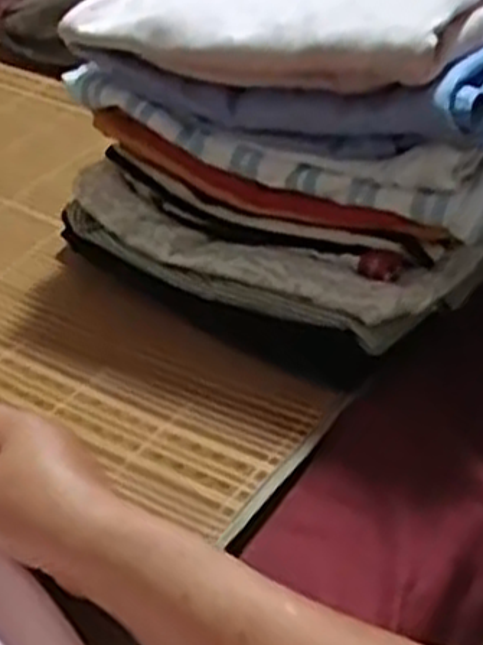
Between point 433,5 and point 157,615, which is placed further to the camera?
point 433,5

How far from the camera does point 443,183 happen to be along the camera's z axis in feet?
2.007

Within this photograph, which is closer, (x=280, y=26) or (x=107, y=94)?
(x=280, y=26)

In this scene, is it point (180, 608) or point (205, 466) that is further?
point (205, 466)

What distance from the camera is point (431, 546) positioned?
58.2 centimetres

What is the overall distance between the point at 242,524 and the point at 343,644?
15.7cm

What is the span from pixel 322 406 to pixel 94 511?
0.200m

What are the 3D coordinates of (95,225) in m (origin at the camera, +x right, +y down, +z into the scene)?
(-0.103, -0.068, 0.742)

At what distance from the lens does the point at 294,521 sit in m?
0.587

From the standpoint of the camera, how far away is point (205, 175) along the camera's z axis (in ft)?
2.282

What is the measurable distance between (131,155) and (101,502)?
1.025ft

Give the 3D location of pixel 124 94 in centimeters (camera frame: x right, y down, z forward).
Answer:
(-7.8, -15.2, 69.7)

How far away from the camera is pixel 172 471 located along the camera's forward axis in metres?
0.610

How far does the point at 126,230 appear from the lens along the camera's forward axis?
0.728 metres

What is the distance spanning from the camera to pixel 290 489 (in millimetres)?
593

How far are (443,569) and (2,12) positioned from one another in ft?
2.593

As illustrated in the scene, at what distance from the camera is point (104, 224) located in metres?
0.735

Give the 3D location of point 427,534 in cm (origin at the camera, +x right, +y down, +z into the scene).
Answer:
(9.9, 11.4, 58.5)

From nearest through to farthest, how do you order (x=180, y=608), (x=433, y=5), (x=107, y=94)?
1. (x=180, y=608)
2. (x=433, y=5)
3. (x=107, y=94)

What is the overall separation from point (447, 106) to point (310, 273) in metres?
0.134

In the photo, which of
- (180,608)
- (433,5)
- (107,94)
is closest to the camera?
(180,608)

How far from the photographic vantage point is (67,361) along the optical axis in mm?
701

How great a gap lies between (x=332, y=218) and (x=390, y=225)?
0.039m
